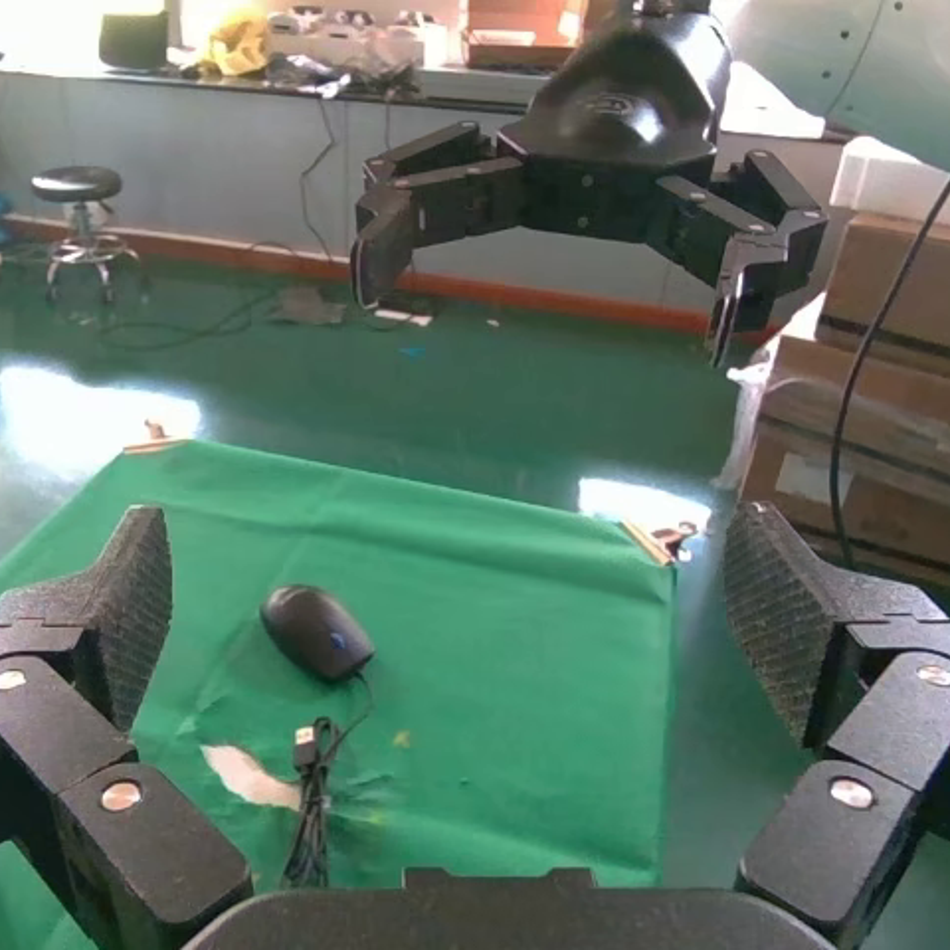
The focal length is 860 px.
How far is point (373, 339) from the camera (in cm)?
266.5
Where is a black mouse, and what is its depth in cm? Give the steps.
Location: (319, 628)
Opposite edges: (274, 590), (358, 674)
Span in pixels = sqrt((358 - 274)^2 + (674 - 590)^2) = 119 px
Real span ≈ 9.6 cm
Distance from the camera = focal length * real span / span in pixels = 860 * 9.6 / 119 = 69.4 cm
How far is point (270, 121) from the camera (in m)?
2.792
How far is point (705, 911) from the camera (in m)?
0.070
